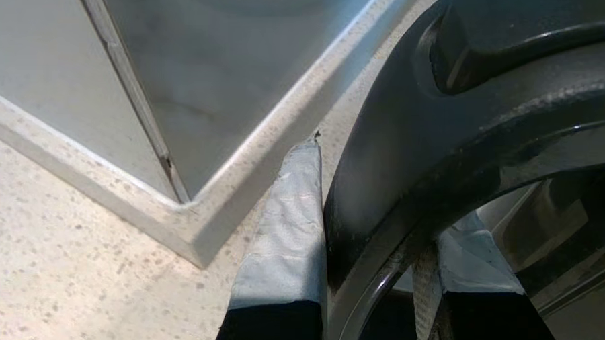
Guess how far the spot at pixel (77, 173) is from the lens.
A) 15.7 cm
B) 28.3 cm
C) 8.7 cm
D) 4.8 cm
B) 28.3 cm

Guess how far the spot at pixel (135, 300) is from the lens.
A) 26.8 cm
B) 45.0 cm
A) 26.8 cm

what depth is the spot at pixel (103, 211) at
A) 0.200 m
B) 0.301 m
B) 0.301 m

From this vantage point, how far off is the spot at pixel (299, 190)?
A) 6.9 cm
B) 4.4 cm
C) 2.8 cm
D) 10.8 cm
D) 10.8 cm

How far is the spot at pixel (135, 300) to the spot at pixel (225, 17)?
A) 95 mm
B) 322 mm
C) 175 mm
C) 175 mm

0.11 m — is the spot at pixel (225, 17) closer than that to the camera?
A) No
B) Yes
A) No

